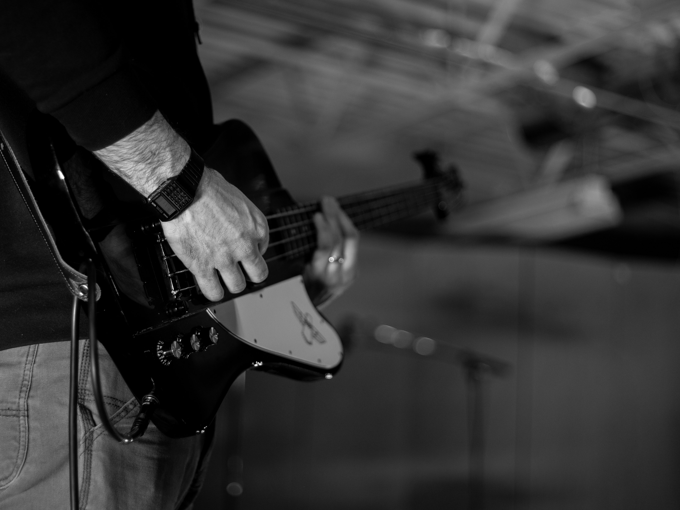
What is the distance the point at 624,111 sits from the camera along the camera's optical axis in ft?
20.4

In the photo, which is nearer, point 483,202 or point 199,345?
point 199,345

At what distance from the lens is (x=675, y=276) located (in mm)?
9146

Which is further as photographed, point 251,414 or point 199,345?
point 251,414

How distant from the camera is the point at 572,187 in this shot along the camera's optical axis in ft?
20.5

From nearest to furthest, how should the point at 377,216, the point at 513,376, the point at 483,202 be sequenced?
the point at 377,216, the point at 483,202, the point at 513,376

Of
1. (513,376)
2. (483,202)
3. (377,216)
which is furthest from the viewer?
(513,376)

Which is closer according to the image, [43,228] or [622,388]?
[43,228]

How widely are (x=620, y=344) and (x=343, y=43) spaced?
464 cm

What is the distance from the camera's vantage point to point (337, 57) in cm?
630

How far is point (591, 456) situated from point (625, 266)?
1.90m

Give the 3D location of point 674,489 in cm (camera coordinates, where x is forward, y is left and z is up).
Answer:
(894, -326, -228)

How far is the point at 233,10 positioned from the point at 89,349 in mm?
4821

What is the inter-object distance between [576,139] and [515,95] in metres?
0.98

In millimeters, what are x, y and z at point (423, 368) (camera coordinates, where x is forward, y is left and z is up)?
(8290, -762, -1043)

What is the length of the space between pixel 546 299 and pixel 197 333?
26.1 feet

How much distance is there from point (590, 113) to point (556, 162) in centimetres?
112

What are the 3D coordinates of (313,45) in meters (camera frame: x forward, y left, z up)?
(6.17, 0.19, 1.46)

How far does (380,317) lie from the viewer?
26.3 feet

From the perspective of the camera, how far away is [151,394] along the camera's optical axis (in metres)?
1.11

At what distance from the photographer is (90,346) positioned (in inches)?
40.7

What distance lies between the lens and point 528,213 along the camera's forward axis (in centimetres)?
670

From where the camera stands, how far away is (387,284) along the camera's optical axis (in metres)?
8.09
